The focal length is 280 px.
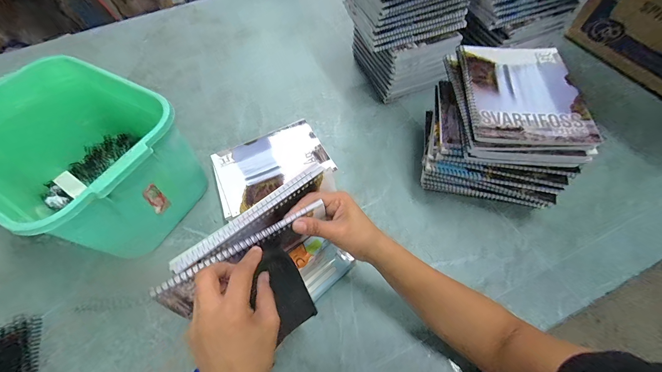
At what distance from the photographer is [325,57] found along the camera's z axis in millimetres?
741

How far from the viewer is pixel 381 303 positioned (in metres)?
0.433

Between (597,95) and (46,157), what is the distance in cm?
126.8

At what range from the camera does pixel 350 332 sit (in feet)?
1.367

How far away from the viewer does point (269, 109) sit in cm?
65.3

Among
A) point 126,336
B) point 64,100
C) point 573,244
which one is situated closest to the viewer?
point 126,336

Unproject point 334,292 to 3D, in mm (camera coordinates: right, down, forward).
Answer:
(5, 167, 440)

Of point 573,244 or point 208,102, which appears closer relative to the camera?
point 573,244

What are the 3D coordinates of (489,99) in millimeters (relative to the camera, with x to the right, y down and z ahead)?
(223, -122, 396)

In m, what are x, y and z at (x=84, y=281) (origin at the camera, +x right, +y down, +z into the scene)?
(-0.415, 0.162, 0.474)

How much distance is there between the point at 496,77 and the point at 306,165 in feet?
1.090

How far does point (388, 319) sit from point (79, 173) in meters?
0.671

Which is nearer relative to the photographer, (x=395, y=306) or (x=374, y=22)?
(x=395, y=306)

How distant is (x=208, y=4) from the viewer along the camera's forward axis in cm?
98.5

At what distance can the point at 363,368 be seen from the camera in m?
0.394

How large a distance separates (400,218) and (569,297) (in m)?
0.273

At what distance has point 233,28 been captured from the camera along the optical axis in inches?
33.70

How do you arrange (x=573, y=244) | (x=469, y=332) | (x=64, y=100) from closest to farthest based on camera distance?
1. (x=469, y=332)
2. (x=573, y=244)
3. (x=64, y=100)

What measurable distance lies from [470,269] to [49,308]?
676mm

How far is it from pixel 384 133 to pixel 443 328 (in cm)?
38.4

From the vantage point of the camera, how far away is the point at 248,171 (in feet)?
1.698

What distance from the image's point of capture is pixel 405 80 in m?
0.603
